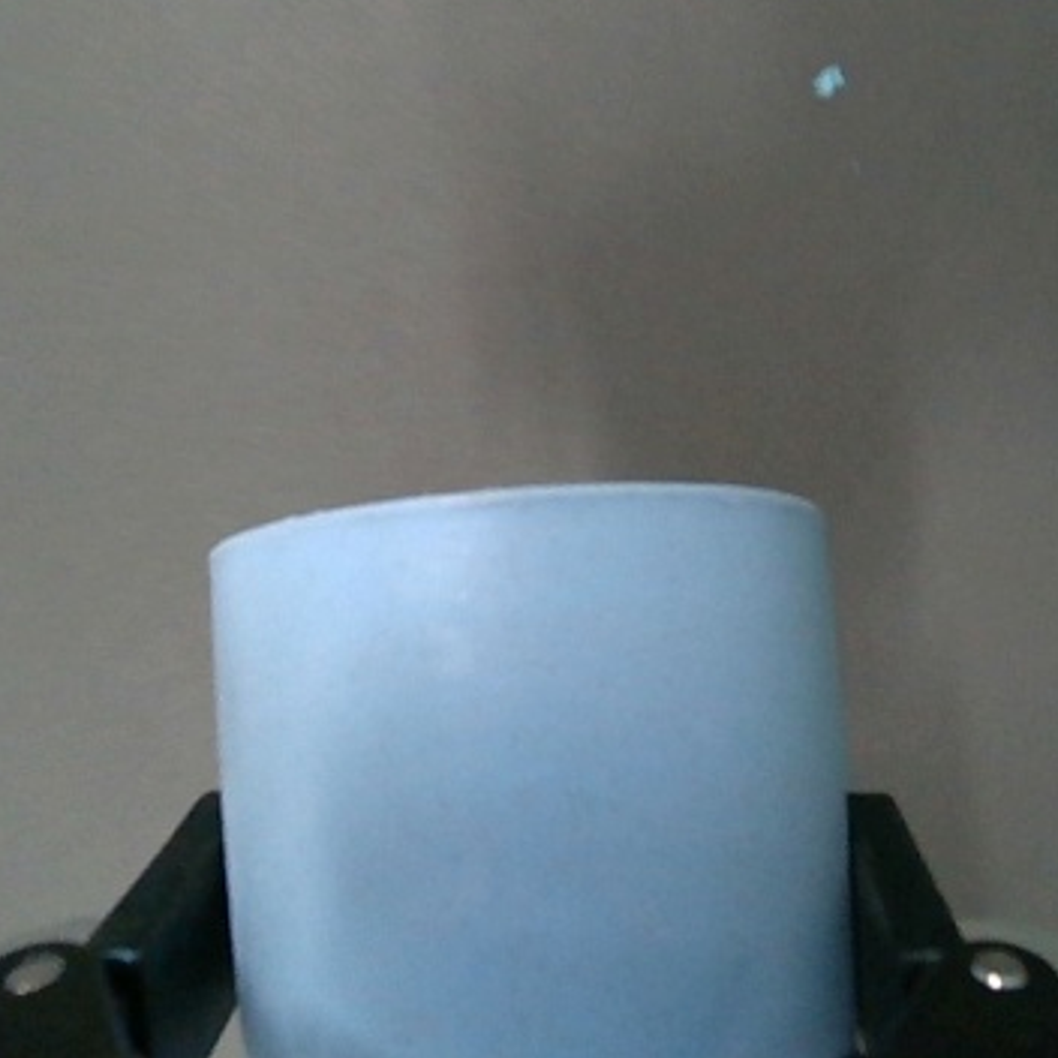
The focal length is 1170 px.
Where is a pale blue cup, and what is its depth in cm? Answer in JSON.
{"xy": [539, 767], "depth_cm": 10.7}
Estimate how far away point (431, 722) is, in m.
0.108
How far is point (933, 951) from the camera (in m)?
0.114
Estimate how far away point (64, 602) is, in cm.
27.2
